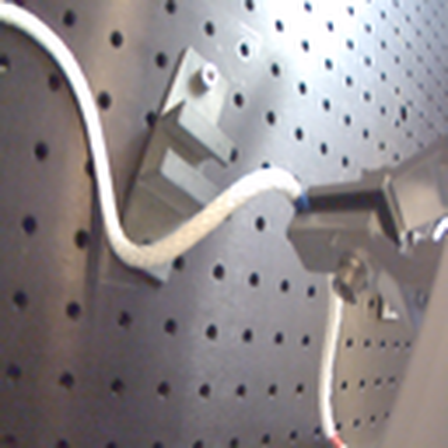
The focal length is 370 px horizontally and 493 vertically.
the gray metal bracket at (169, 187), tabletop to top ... 1.1 inches
